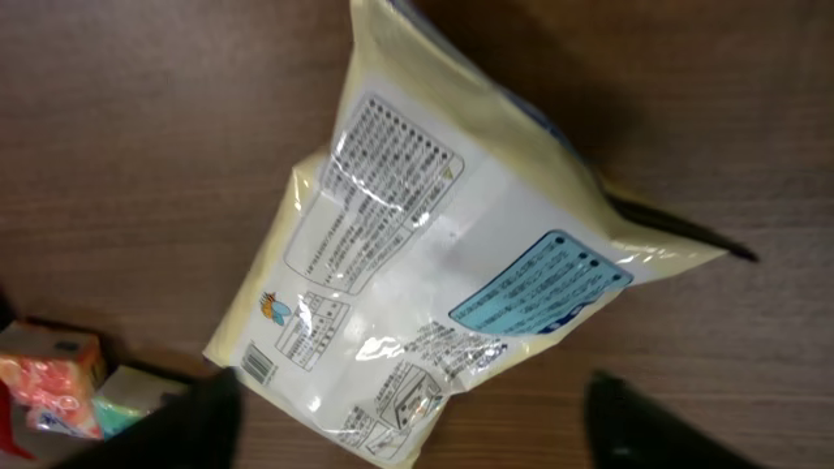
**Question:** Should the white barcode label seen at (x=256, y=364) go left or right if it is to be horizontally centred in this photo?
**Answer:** right

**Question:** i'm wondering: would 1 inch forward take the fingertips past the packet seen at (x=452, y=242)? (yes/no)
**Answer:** no

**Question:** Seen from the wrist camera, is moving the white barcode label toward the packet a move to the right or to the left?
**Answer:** right

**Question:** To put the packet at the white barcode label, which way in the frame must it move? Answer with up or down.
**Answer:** down

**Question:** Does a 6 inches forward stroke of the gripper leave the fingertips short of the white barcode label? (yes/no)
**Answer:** no

